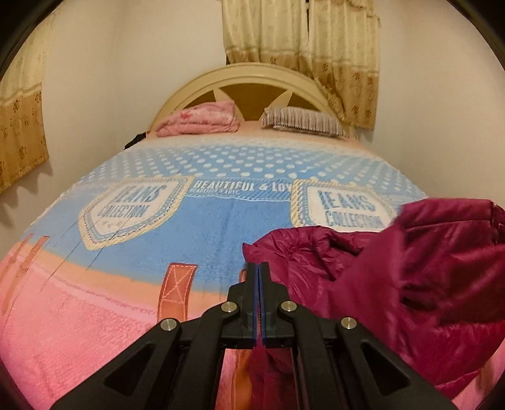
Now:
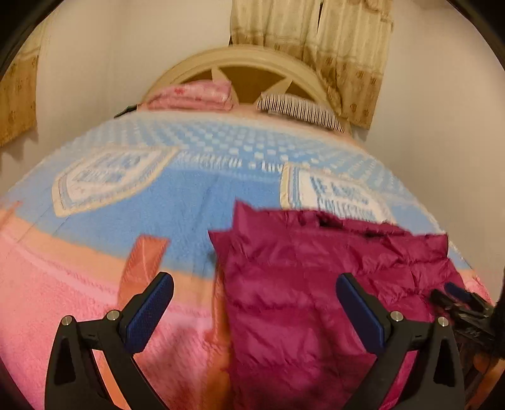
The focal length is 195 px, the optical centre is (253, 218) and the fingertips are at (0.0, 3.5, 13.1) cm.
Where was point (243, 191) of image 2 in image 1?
[257, 214]
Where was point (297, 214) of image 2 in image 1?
[306, 232]
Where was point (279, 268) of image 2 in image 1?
[296, 288]
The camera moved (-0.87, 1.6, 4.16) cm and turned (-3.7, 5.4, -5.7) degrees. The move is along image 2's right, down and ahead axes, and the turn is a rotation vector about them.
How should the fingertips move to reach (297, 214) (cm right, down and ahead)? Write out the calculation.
In image 1: (306, 232)
Lens distortion: small
With the camera's turn undone = (306, 232) rotated by (3.7, -5.4, 5.7) degrees = (286, 223)
Disparity in x = 286 - 297 = -11 px
Pixels from centre = 286 - 253 = 33 px
Depth = (focal length × move right - pixels from centre × move ahead) / disparity = (195 × (-0.87) - 33 × 4.16) / (-11) = (-169.65 - 137.28) / (-11) = -306.93 / (-11) = 27.9 cm
Right of the camera = (x - centre x) × depth / focal length = (297 - 253) × 27.9 / 195 = 6.3 cm
Down from the camera = (y - centre y) × depth / focal length = (214 - 218) × 27.9 / 195 = -0.6 cm
Offset = (right, down, depth) - fingertips = (6.3, -0.6, 27.9) - (0.0, 3.5, 13.1) = (6.3, -4.1, 14.8) cm
Would closing now pinch that exact spot? no
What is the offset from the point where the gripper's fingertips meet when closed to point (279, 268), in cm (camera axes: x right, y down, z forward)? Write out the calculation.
In image 1: (296, 288)
Lens distortion: too large to triangulate
Depth ≈ 18.8 cm
Right of the camera ≈ 2.6 cm
Down from the camera ≈ 5.1 cm
Offset = (right, down, depth) - fingertips = (2.6, 5.1, 18.8) - (0.0, 3.5, 13.1) = (2.6, 1.6, 5.7) cm
Would closing now pinch that exact spot? no
